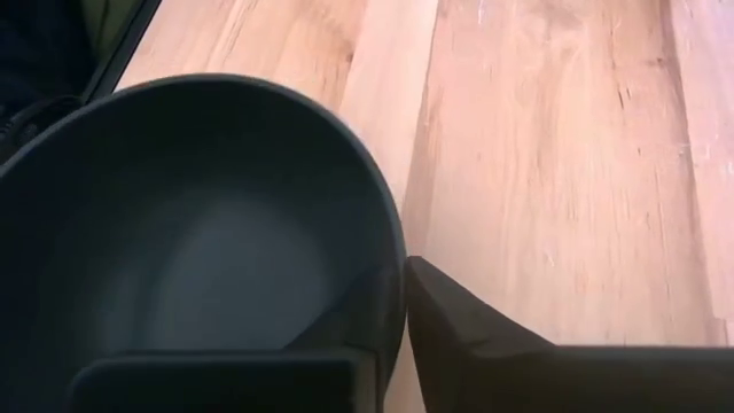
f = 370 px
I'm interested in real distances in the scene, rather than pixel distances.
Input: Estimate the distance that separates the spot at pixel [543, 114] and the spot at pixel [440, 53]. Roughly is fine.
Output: The estimated distance from the spot at pixel [440, 53] to the spot at pixel [543, 114] is 70 mm.
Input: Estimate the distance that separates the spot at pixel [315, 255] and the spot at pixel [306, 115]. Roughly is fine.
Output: The estimated distance from the spot at pixel [306, 115] to the spot at pixel [315, 255] is 57 mm.
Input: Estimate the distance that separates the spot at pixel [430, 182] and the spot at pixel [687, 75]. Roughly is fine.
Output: The estimated distance from the spot at pixel [687, 75] to the spot at pixel [430, 182] is 157 mm.
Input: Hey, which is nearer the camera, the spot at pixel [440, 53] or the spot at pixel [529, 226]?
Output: When the spot at pixel [440, 53] and the spot at pixel [529, 226] are compared by distance to the camera, the closer is the spot at pixel [529, 226].
